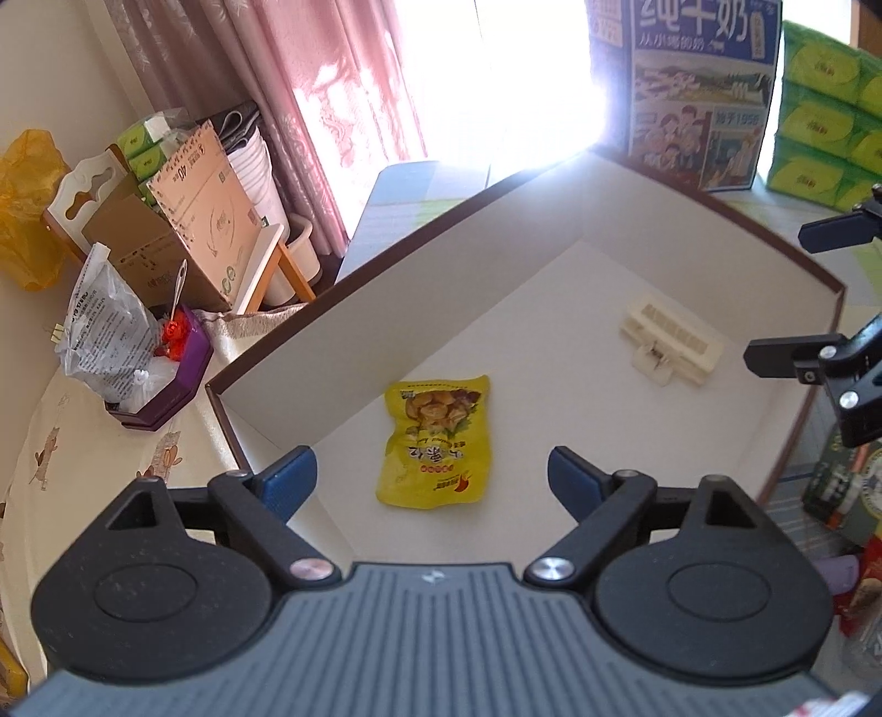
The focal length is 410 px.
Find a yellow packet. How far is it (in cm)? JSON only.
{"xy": [436, 461], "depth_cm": 27.4}
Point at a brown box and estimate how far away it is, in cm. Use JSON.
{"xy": [219, 233], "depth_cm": 95.2}
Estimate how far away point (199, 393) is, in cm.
75.6
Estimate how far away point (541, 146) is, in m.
0.52
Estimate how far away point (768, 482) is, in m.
0.13
